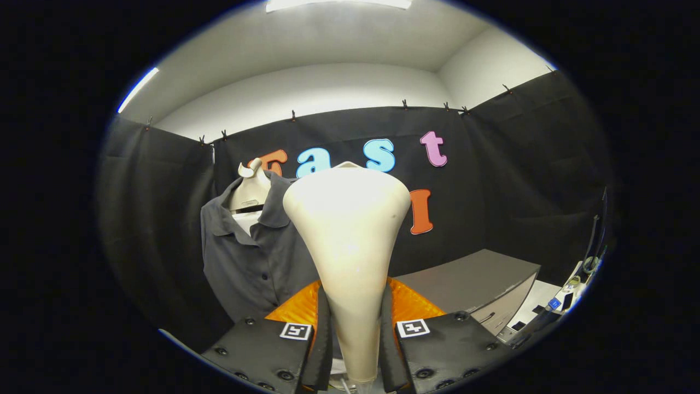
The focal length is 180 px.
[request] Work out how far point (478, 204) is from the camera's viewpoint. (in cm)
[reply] Around 114.1 cm.
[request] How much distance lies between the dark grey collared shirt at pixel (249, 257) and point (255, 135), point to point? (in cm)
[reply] Around 105.1 cm.
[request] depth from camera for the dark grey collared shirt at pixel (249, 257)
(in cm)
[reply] Around 36.8 cm.
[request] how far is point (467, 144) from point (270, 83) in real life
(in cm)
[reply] Around 189.1 cm.
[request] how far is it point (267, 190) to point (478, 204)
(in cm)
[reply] Around 140.1 cm.
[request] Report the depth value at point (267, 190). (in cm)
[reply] Around 41.7 cm.
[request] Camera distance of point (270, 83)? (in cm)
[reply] Around 117.8 cm.
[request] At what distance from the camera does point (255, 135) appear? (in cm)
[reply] Around 102.6 cm.
